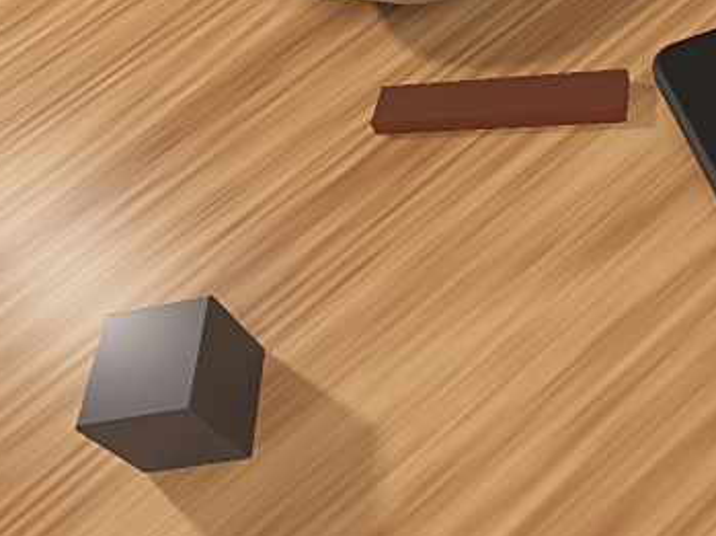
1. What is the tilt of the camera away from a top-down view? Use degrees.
40 degrees
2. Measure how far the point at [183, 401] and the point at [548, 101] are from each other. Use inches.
6 inches
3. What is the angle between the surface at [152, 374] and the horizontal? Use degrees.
0 degrees
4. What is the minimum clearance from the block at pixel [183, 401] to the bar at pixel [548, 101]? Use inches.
3 inches
